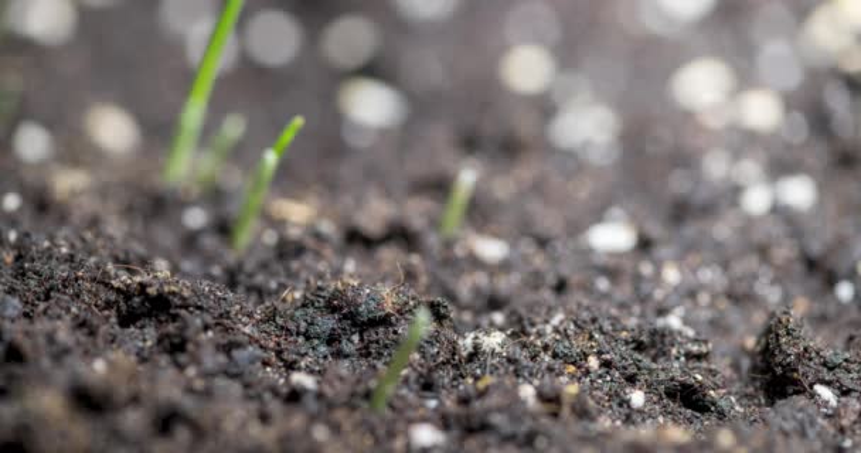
the surface at (138, 129) behind the surface at (377, 244) (depth):
1 in
camera-to-grass sprout near (262, 186) distance:
4 in
range the white speck in soil near (371, 102) to the surface at (138, 129):
1 in
the white speck in soil near (371, 102) distance to camera:
6 in
the surface at (756, 101) z-depth:
5 in
depth of the surface at (574, 180):
5 in
